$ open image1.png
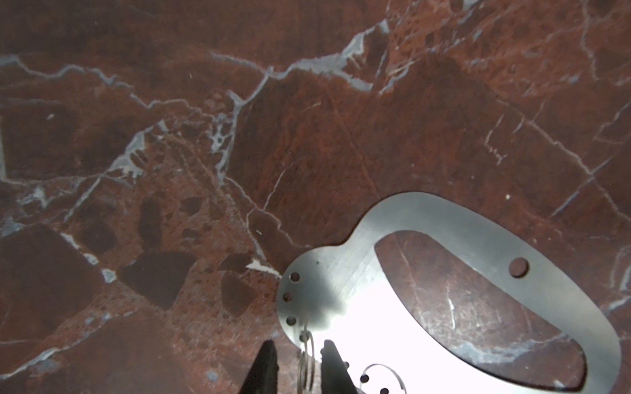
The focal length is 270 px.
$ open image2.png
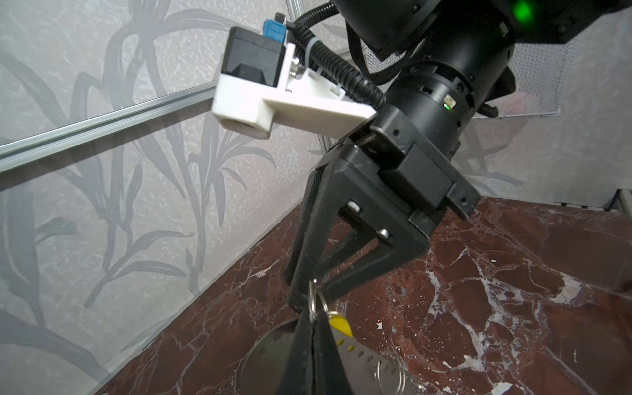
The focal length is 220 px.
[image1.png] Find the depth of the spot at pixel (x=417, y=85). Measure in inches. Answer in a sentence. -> Seen from the camera, the spot at pixel (x=417, y=85) lies at a depth of 4.1 inches.
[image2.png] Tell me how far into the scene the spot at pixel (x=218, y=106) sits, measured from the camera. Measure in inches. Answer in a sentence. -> Looking through the camera, the spot at pixel (x=218, y=106) is about 4.6 inches away.
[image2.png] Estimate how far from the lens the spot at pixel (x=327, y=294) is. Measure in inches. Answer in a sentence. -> In camera coordinates, the spot at pixel (x=327, y=294) has a depth of 5.1 inches.
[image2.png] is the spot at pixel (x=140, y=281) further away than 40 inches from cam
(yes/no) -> no
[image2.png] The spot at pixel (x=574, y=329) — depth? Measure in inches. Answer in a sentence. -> The range from the camera to the spot at pixel (x=574, y=329) is 11.9 inches.
